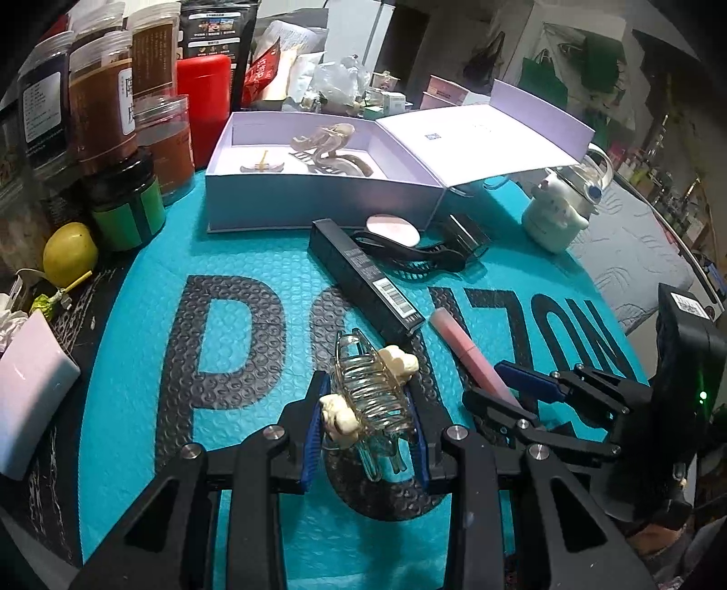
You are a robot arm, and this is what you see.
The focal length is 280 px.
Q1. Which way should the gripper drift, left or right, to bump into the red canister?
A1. left

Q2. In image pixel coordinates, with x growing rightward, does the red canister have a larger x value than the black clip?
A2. no

